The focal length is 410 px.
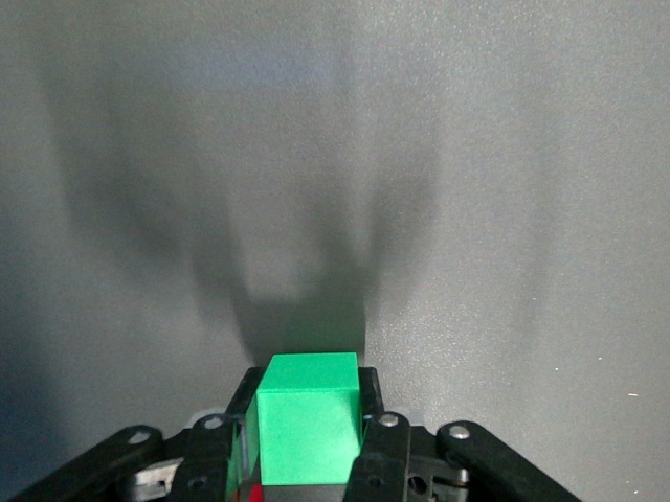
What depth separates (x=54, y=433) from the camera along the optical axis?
0.187 m

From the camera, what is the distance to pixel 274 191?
15.4 centimetres

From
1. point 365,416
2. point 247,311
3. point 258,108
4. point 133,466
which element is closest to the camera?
point 133,466

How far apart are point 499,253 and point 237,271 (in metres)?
0.104

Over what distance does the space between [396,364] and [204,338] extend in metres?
0.082

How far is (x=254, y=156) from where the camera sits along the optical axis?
15.0 centimetres

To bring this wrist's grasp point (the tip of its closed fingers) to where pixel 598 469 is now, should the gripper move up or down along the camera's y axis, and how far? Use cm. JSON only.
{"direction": "down", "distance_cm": 3.6}

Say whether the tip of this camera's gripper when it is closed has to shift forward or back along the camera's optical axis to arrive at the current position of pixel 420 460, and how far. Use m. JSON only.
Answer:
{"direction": "back", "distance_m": 0.057}

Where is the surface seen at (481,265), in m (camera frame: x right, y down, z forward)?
(0.056, 0.004, 0.160)

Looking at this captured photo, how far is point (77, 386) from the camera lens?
0.180 metres

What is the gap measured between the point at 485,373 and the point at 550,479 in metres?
0.083

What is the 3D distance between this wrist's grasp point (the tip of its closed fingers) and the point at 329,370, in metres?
0.024

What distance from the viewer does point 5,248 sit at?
16.3 cm

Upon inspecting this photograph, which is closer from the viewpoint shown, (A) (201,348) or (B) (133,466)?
(B) (133,466)

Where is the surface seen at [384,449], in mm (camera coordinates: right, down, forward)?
(11, 47, 99)

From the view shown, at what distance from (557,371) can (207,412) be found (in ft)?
0.497

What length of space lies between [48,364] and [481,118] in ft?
0.677

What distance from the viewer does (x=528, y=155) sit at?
14.8cm

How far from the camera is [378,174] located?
151 mm

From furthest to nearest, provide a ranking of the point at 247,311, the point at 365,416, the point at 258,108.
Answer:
the point at 247,311, the point at 258,108, the point at 365,416

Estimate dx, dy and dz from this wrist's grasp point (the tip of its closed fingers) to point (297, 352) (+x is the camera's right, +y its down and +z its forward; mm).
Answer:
(-7, -21, 8)

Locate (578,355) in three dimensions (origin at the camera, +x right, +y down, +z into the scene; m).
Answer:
(0.101, 0.042, 0.169)

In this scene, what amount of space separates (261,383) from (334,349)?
0.041 metres

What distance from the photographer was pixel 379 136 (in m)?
0.147

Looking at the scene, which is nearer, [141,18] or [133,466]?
[133,466]

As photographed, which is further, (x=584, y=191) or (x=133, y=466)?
(x=584, y=191)

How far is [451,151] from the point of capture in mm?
148
